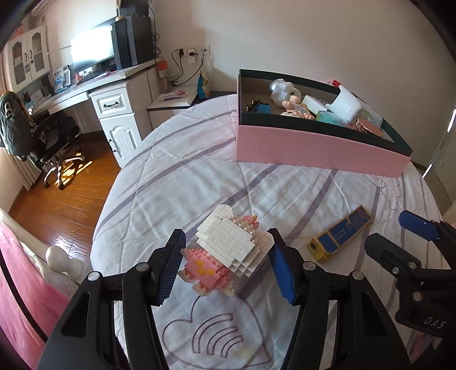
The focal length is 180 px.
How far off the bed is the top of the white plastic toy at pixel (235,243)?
3.9 cm
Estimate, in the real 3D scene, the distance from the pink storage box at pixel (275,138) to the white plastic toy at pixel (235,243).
12.2 cm
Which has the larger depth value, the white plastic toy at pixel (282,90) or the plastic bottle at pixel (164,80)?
the plastic bottle
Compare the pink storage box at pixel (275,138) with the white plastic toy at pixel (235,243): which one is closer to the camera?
the white plastic toy
